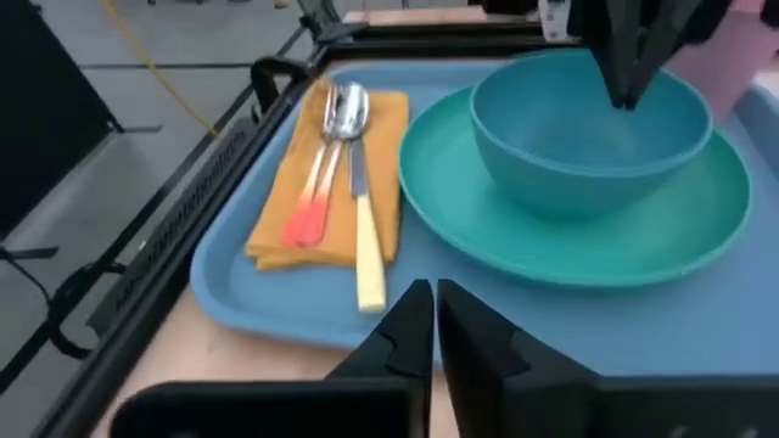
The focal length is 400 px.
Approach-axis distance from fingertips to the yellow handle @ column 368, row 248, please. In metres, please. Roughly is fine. Approx. 0.16 metres
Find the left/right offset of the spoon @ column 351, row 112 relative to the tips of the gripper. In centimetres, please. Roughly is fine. 5 centimetres left
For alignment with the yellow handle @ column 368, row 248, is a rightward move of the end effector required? No
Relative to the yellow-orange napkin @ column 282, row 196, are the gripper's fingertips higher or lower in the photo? Lower
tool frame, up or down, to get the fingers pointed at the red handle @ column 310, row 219 Down
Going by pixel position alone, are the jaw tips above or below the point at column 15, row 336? Above
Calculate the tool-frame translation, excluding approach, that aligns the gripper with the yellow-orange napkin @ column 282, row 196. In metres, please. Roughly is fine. 0.10 metres left, then 0.04 metres down
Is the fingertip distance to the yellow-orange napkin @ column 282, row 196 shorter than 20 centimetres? No
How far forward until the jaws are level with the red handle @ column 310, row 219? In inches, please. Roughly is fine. Approx. 8 inches
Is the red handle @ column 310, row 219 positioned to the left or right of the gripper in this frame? Left
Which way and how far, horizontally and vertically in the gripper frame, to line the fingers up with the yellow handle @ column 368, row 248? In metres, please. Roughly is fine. 0.03 metres left, then 0.06 metres down
